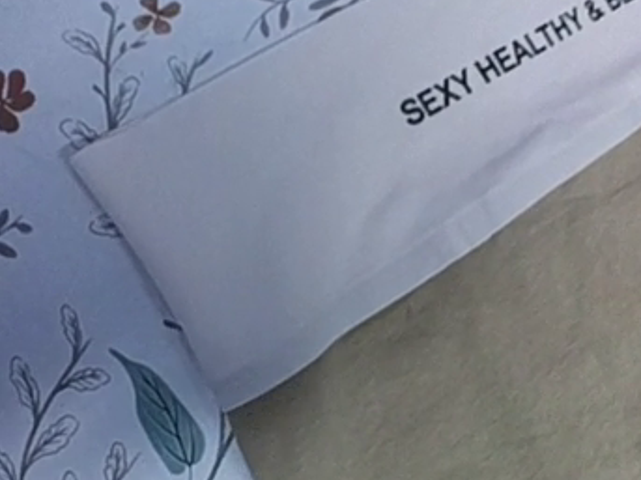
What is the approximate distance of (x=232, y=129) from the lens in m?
0.16

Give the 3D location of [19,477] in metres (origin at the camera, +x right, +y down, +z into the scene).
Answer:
(-0.079, 0.062, 0.146)

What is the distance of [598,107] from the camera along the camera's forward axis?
173 millimetres

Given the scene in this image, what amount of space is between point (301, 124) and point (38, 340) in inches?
3.42

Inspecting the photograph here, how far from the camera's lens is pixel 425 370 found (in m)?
0.16

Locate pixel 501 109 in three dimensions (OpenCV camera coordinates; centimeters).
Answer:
(5.0, -3.6, 16.8)

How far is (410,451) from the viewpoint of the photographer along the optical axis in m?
0.16

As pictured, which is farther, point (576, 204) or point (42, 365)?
point (576, 204)

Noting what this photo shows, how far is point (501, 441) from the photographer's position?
164 mm

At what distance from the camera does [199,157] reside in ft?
0.51

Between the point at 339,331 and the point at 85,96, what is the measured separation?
8.9 centimetres

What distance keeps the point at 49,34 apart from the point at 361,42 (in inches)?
3.27

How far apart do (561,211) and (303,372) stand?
8.3 cm

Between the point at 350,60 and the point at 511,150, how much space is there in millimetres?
50

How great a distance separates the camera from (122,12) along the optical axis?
0.509 ft

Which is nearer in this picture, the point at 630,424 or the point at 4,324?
the point at 4,324

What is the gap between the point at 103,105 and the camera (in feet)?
0.50

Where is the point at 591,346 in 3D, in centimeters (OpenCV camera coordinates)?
(7.7, 3.1, 16.9)

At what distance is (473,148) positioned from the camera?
16.6 cm

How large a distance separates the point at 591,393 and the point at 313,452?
0.266 feet
